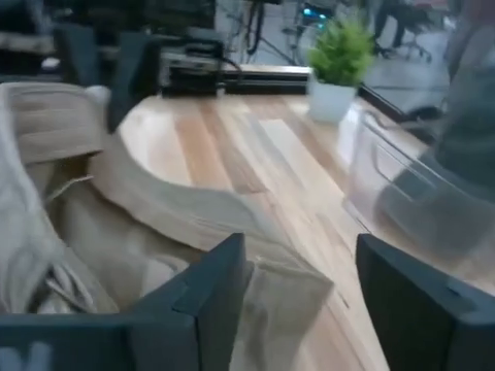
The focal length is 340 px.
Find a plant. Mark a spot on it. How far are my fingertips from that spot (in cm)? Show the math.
Where the fingertips would meet: at (301, 243), depth: about 10.9 cm
Plant: at (340, 53), depth: about 49.5 cm
Ahead = object depth - fingertip depth = 49.5 - 10.9 = 38.6 cm
Right of the fingertips: about 9.6 cm
Down from the fingertips: about -21.8 cm
Total distance = sqrt(ahead^2 + right^2 + down^2) = sqrt(38.6^2 + 9.6^2 + (-21.8)^2) = 45.4 cm
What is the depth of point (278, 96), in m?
0.640
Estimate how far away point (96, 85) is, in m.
0.237
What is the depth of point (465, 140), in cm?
32.8
